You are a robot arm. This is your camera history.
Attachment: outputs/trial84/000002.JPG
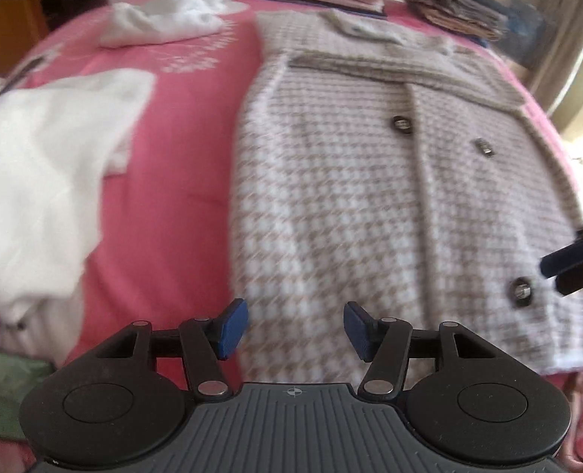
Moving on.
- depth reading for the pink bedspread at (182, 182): 0.21m
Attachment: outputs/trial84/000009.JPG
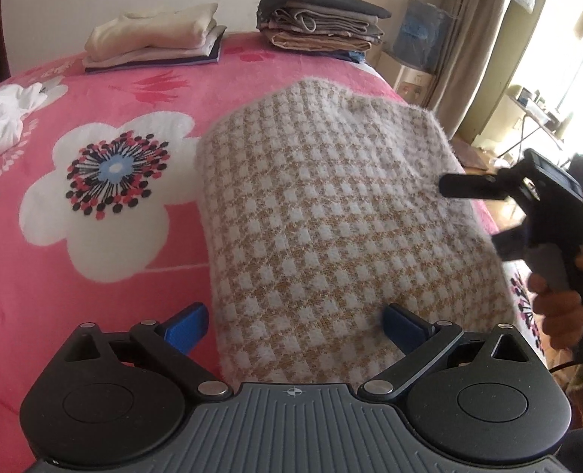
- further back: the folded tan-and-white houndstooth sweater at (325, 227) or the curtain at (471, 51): the curtain
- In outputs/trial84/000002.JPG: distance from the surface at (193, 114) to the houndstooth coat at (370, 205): 0.19m
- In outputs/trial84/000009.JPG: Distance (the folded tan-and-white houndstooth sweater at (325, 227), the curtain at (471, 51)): 1.52m
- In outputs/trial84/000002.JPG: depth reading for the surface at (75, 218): 0.16m
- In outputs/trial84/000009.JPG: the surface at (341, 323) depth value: 0.13m
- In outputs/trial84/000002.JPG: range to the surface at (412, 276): 0.18m
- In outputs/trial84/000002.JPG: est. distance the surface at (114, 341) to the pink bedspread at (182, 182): 0.15m
